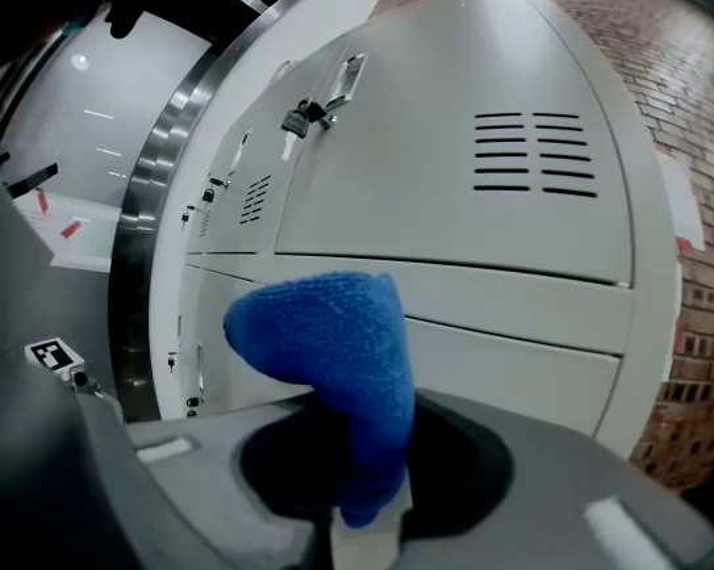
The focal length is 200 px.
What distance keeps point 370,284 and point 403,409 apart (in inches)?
2.03

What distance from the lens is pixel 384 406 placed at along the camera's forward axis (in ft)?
0.22

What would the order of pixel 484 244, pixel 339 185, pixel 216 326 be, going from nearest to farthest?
1. pixel 484 244
2. pixel 339 185
3. pixel 216 326

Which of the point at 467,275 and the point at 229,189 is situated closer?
the point at 467,275

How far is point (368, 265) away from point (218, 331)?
11.07 inches

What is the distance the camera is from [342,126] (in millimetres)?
170

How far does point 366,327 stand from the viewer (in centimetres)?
6.6

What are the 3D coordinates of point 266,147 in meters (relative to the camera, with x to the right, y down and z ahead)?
(-0.147, -0.215, 0.269)

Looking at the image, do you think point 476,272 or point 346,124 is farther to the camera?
point 346,124

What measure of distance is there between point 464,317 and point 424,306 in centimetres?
2.3

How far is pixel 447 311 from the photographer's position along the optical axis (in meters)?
0.10

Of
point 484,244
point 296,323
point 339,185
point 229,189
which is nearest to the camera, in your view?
point 296,323

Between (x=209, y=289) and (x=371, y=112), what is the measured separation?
0.37 m

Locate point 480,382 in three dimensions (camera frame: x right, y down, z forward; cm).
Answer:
(6.3, 5.1, 8.4)

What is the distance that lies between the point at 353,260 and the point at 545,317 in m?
0.12

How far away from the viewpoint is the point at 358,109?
16.2 centimetres

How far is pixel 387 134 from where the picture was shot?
13.7cm

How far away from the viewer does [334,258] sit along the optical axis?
0.493ft

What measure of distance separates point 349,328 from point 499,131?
0.478 ft

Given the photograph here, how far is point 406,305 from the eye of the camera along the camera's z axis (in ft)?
0.37

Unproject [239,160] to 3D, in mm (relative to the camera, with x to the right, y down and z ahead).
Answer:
(-240, -248, 340)

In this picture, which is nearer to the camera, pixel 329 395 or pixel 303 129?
pixel 329 395

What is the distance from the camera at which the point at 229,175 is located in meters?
0.36
